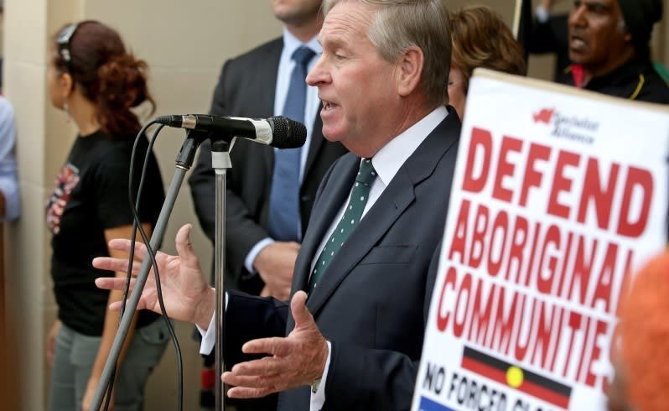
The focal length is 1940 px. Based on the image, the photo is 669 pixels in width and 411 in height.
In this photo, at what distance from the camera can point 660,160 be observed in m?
2.70

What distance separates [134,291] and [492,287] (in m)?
0.91

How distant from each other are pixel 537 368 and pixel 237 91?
422cm

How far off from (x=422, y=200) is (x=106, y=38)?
9.40 ft

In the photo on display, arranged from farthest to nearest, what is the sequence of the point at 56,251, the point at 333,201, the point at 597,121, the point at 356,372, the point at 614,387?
the point at 56,251 → the point at 333,201 → the point at 356,372 → the point at 597,121 → the point at 614,387

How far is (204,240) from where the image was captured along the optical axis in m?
8.88

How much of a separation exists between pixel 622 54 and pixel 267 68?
5.29 feet

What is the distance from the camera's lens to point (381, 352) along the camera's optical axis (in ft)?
13.0

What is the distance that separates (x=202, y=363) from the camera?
903 centimetres

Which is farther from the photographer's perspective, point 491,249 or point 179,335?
point 179,335

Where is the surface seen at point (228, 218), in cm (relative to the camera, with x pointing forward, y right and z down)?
(683, -37, 5)

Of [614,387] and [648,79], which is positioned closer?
[614,387]

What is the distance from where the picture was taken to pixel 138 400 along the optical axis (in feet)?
22.9

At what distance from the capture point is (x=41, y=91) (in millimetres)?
8139

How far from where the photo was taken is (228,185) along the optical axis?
702cm

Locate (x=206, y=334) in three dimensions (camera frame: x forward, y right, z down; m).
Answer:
(4.24, -0.28, 0.28)

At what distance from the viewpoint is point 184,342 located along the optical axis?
904cm

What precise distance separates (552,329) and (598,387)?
134 mm

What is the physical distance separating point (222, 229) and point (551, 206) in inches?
37.2

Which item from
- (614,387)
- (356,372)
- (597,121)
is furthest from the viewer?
(356,372)

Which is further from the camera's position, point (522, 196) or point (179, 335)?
point (179, 335)

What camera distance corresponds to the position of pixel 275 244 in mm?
6541

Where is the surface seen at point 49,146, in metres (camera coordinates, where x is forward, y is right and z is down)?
(8.22, -1.21, -0.25)
